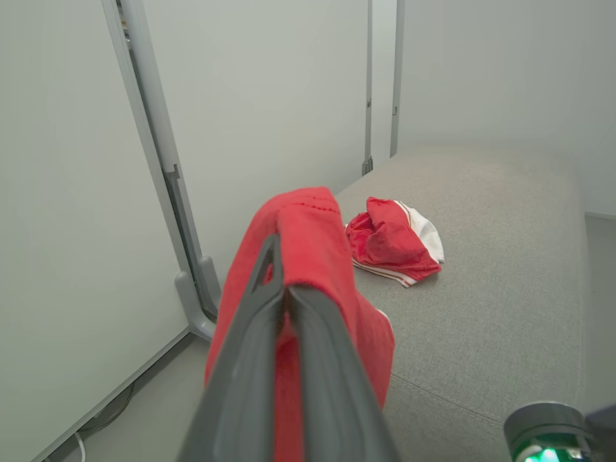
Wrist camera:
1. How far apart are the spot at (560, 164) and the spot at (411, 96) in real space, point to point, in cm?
About 63.0 centimeters
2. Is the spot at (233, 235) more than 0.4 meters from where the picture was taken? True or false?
True
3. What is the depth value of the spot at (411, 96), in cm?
About 134.7 centimeters
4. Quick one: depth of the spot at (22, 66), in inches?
About 17.1 inches
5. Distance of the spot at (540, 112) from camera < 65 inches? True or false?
True
